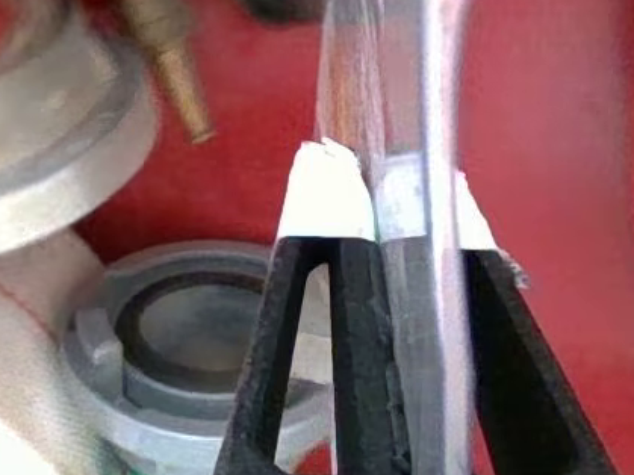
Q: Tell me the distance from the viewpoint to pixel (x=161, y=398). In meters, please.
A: 0.333 meters
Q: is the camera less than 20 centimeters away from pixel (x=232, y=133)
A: No
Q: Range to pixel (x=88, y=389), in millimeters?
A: 332 millimeters
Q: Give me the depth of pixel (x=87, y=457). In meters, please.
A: 0.348 meters
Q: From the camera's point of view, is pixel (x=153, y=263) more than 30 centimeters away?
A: Yes
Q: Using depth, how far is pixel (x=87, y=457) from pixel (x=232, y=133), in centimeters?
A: 13.0 centimeters
